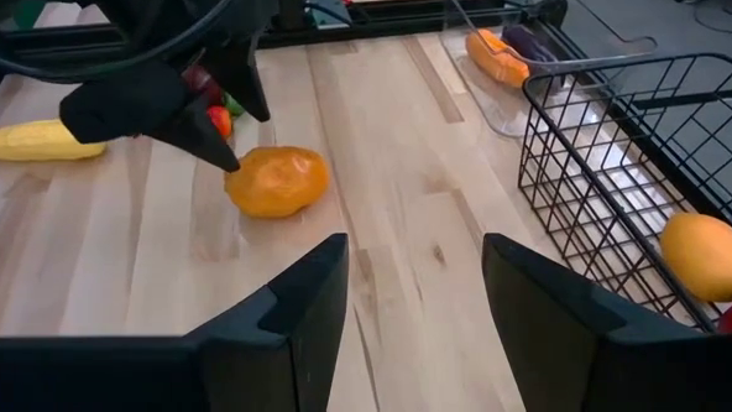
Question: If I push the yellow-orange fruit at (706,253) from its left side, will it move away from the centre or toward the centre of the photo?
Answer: Away from the centre

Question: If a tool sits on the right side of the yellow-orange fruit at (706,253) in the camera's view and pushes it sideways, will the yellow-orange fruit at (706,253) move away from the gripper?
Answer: No

